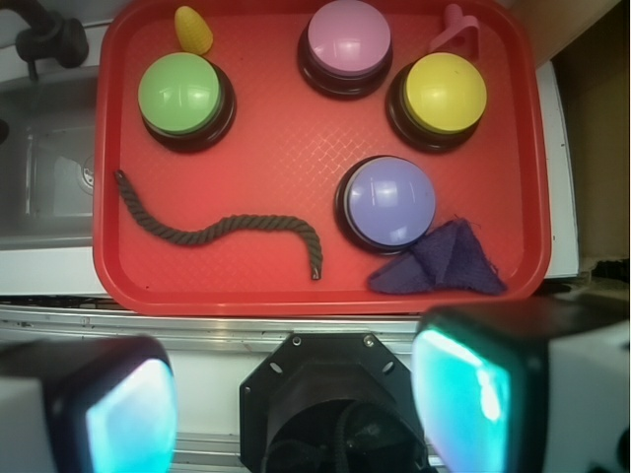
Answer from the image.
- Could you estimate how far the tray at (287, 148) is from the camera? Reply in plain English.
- Looks like 0.305 meters.
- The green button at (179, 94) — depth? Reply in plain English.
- That's 0.273 meters.
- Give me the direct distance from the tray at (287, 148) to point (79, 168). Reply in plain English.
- Close to 0.208 meters.
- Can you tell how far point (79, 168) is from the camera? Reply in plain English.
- Maybe 0.311 meters.
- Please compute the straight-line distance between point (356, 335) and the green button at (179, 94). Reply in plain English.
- Best guess: 0.258 meters.
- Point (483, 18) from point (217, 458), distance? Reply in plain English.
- 0.503 meters
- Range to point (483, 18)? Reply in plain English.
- About 0.310 meters from the camera.
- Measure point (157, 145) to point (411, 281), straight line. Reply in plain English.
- Roughly 0.266 meters.
